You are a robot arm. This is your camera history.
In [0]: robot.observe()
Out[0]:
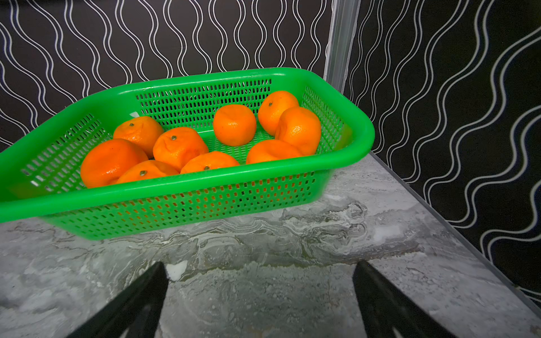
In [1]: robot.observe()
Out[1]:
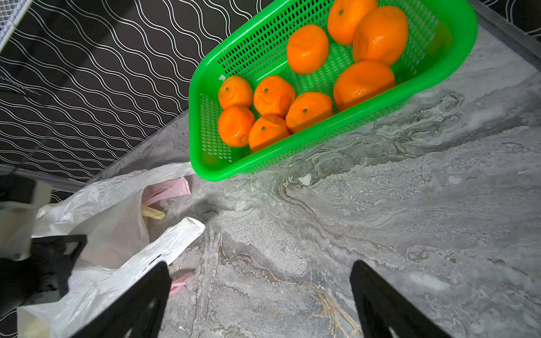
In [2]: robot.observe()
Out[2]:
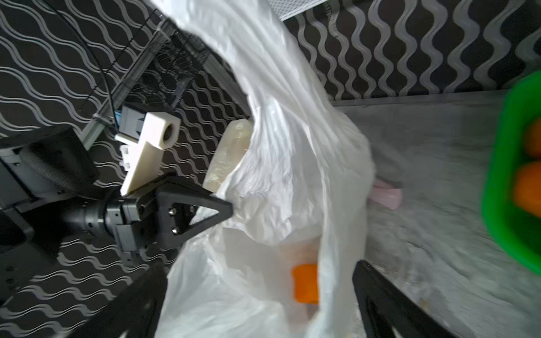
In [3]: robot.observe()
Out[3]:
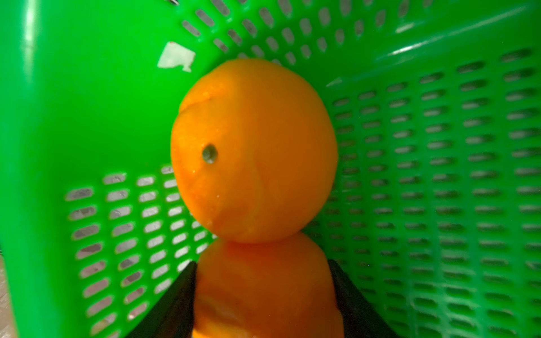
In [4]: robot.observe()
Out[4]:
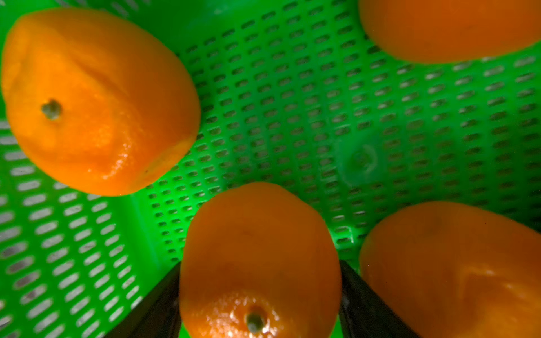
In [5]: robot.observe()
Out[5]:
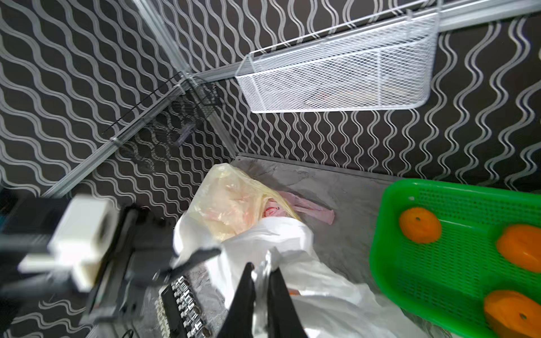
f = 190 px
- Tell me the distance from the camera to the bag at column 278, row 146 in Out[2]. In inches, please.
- ~7.5 inches
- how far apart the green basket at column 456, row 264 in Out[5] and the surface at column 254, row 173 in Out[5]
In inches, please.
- ~25.8 inches
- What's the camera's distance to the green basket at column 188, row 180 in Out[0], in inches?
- ~5.9 inches
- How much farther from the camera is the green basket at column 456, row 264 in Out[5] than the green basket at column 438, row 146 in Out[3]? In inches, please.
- 12.5 inches
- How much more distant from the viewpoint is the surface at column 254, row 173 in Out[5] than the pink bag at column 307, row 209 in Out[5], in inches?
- ~9.4 inches
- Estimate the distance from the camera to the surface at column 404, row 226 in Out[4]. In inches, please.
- ~3.4 inches
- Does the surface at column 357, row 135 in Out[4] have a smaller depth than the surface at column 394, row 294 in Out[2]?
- no
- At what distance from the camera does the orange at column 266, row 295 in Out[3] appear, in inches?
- ~2.5 inches
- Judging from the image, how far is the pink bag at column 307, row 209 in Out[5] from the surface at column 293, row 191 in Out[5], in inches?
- ~4.0 inches
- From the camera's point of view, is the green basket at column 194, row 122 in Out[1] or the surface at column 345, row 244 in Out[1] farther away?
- the green basket at column 194, row 122 in Out[1]
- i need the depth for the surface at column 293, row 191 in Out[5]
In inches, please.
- ~27.5 inches
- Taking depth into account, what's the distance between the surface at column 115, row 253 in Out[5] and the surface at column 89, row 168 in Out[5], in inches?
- ~21.5 inches
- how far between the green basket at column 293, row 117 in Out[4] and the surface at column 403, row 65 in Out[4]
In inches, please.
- ~2.3 inches
